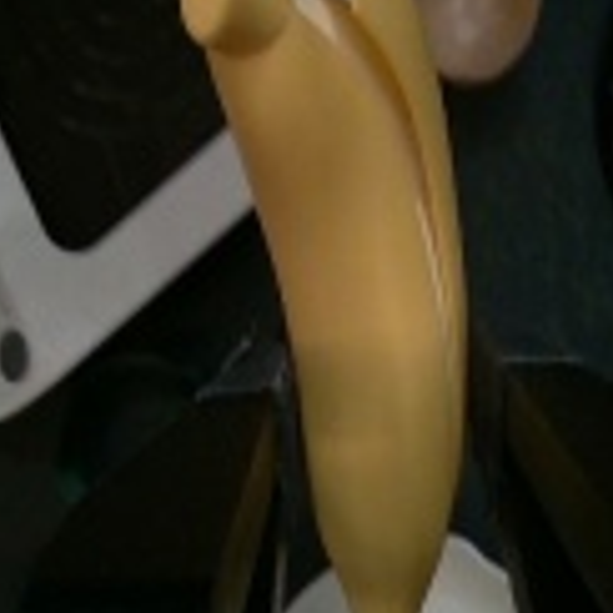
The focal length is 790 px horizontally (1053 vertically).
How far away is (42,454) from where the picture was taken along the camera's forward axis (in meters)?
0.30

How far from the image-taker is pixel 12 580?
292 mm

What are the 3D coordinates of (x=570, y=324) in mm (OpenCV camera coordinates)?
(93, 5, 274)

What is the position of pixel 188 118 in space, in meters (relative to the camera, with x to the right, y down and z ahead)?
(-0.043, -0.052, 0.290)

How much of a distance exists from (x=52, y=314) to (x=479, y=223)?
154mm

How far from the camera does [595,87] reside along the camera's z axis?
28.3 centimetres

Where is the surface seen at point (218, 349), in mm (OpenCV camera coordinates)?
(-32, 12, 292)

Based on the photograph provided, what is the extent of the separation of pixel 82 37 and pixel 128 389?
0.337ft

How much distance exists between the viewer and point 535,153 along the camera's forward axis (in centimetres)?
28.3

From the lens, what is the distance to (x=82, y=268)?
282 millimetres

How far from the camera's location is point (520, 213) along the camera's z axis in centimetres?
28.1

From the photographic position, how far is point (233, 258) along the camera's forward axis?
11.59 inches

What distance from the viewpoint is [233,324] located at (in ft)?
0.96

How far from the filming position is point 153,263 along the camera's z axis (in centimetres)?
27.9

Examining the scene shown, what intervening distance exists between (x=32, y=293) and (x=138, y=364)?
0.04 meters
